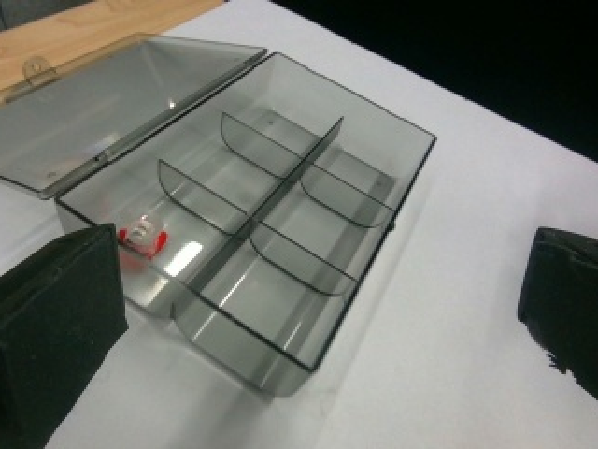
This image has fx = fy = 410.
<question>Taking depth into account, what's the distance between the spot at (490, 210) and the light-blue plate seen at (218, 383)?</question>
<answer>This image doesn't seem to have a light-blue plate in it.</answer>
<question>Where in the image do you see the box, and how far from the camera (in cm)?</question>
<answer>(260, 360), 15.6 cm</answer>
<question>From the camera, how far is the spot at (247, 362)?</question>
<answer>Looks like 16.3 cm.</answer>
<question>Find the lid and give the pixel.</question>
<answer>(83, 113)</answer>
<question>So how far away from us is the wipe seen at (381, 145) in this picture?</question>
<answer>I can't spot any wipe.</answer>
